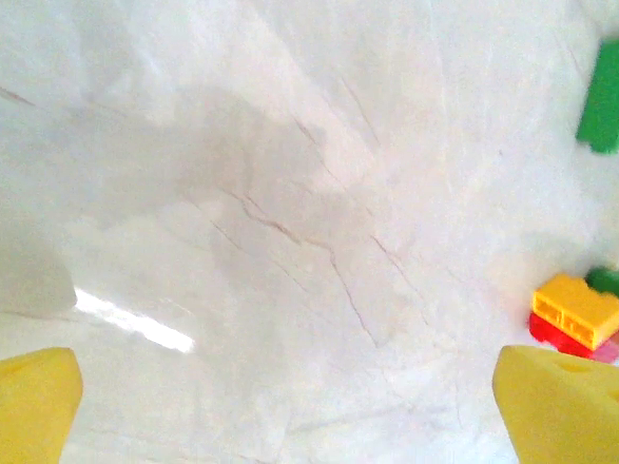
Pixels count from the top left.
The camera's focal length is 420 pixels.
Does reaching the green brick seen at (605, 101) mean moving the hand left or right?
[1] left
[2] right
2
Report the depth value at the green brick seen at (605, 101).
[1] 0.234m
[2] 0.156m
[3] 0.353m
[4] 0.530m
2
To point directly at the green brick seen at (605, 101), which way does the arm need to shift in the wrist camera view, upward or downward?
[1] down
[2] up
2
